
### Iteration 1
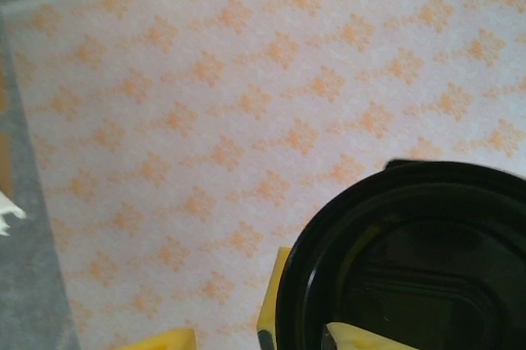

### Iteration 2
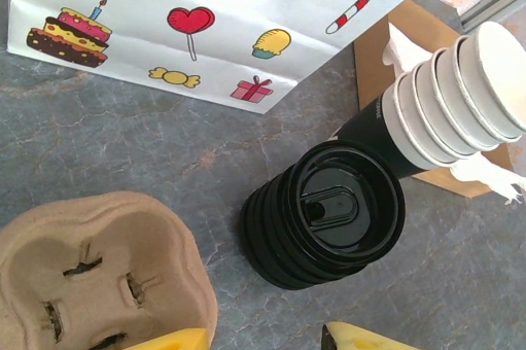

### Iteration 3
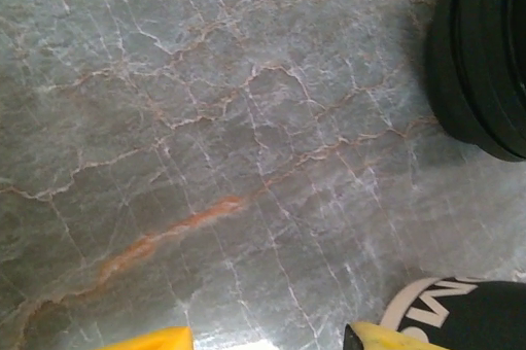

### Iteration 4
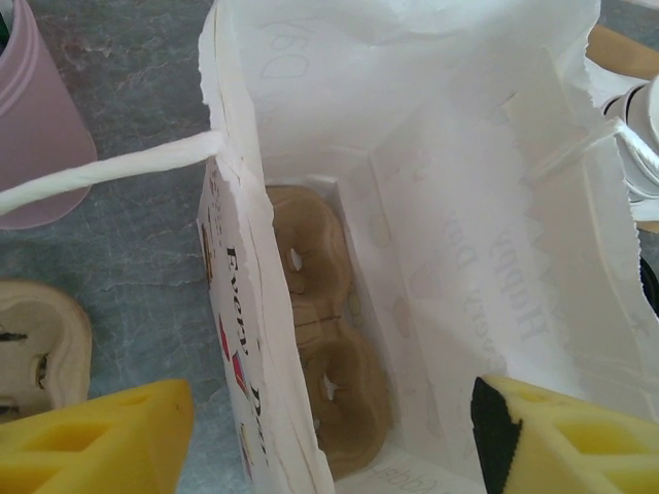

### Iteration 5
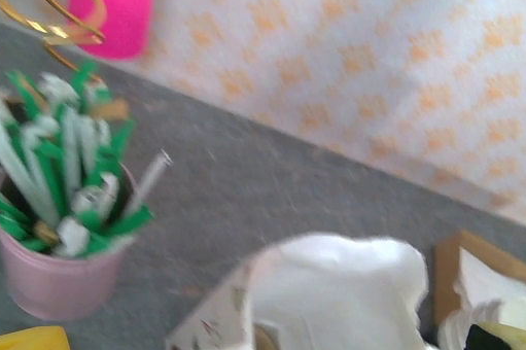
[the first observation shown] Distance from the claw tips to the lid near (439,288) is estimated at 2.2 in.
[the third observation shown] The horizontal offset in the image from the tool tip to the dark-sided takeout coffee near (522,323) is 3.1 in to the right.
